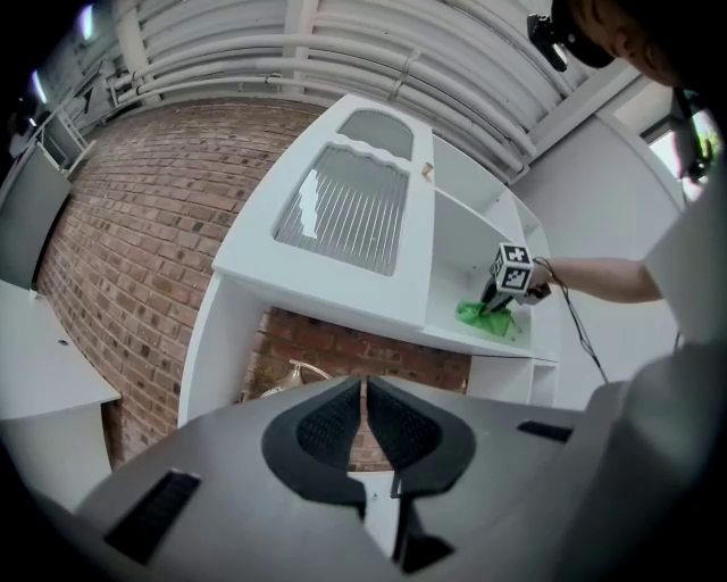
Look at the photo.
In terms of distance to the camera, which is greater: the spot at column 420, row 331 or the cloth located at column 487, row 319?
the cloth located at column 487, row 319
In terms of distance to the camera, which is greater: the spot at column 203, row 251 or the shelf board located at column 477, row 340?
the spot at column 203, row 251
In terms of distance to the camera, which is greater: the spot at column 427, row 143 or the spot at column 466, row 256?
the spot at column 466, row 256
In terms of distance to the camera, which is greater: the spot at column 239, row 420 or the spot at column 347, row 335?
the spot at column 347, row 335
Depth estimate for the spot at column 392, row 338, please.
54.5 centimetres
